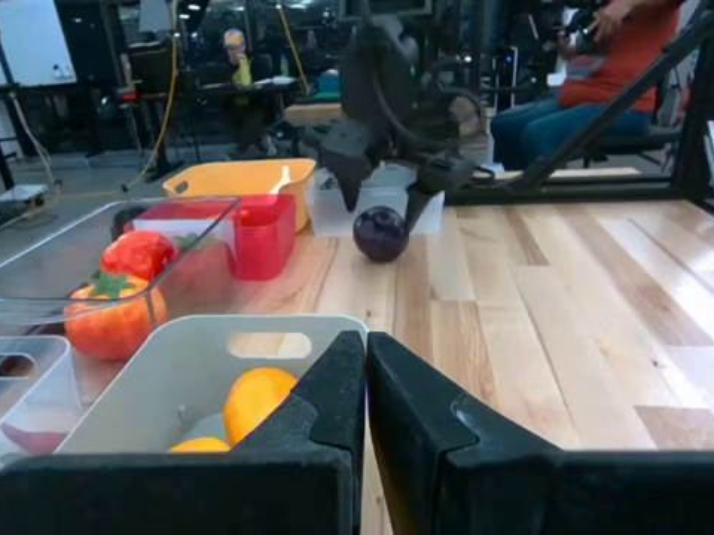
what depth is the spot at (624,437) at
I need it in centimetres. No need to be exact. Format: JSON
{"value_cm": 31}

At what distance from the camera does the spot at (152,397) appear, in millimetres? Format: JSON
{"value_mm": 288}

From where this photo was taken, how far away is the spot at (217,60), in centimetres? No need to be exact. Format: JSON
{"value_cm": 347}

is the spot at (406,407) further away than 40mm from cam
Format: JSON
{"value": true}

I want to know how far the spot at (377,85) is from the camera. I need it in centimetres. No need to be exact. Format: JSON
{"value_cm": 38}

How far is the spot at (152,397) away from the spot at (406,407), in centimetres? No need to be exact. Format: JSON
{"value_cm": 26}

